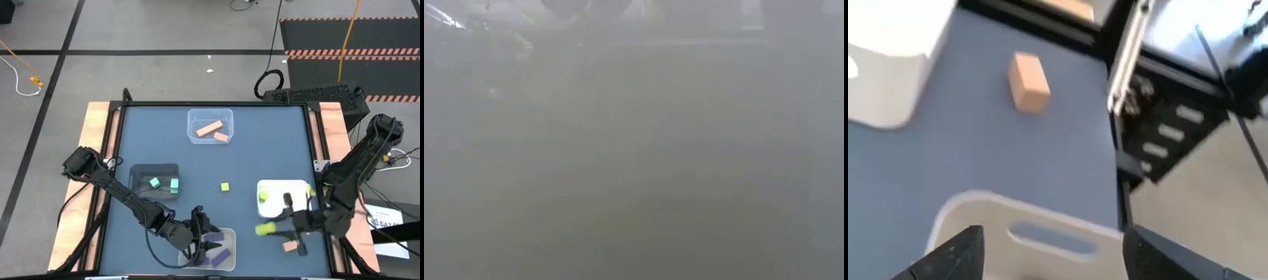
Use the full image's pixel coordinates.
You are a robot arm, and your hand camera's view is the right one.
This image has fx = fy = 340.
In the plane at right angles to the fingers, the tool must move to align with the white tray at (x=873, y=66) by 111 millimeters to the left and 53 millimeters up.
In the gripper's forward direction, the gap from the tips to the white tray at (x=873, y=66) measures 144 millimeters.
